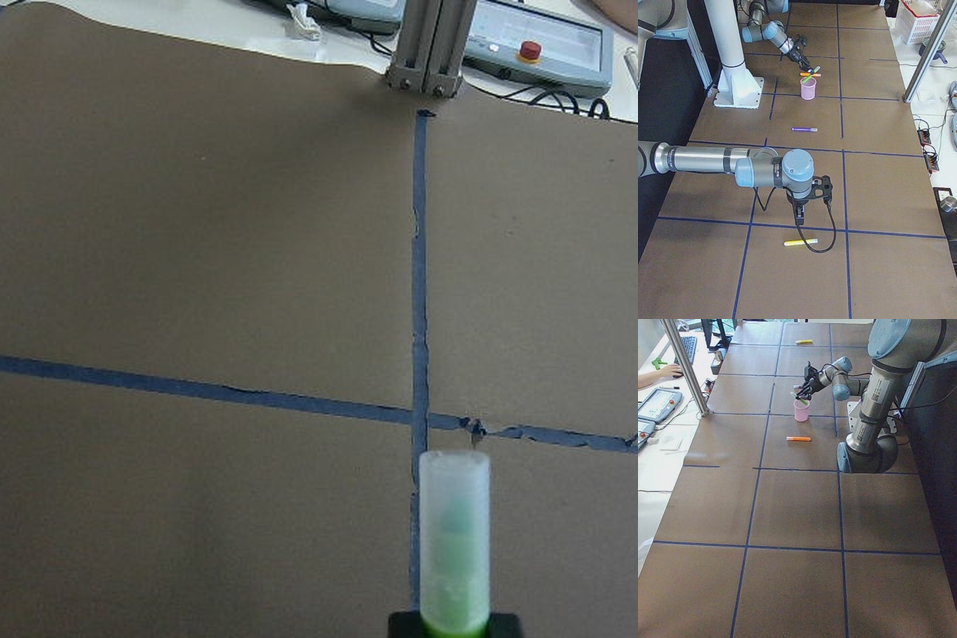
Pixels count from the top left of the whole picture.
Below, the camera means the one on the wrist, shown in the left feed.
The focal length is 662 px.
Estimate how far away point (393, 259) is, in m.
0.472
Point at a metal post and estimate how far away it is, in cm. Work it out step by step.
Position in the image: (426, 26)
Endpoints: (403, 13), (470, 28)
Size in pixels = sqrt((470 - 403)**2 + (28 - 13)**2) = 69 px
Actual size ~ 6.1 cm
Depth = focal length * actual size / size in pixels = 662 * 6.1 / 69 = 58.5 cm
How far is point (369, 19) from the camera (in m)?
0.940
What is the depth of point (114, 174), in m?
0.478
